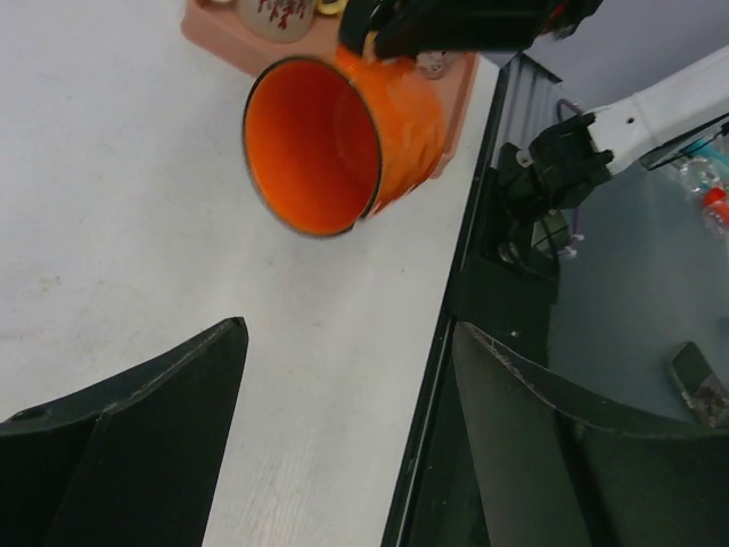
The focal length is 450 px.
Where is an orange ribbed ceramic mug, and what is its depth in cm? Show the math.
Pixel: (345, 133)
Edge pixels: (254, 182), (422, 77)
Size in the image = √((422 − 254)² + (182 − 77)²) = 198 px
Real size ≈ 10.3 cm
Depth = focal length × real size ÷ size in the image = 450 × 10.3 ÷ 198 = 23.4 cm
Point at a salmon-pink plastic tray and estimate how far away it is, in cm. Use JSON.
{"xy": [213, 27], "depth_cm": 47.6}
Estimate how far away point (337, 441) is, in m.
0.41
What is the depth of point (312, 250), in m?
0.47
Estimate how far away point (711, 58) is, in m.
0.42
